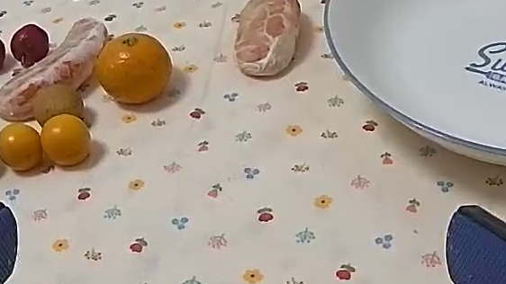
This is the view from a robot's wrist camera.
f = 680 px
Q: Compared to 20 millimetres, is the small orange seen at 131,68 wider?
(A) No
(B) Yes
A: B
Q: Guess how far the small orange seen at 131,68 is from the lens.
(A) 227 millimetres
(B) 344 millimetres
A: B
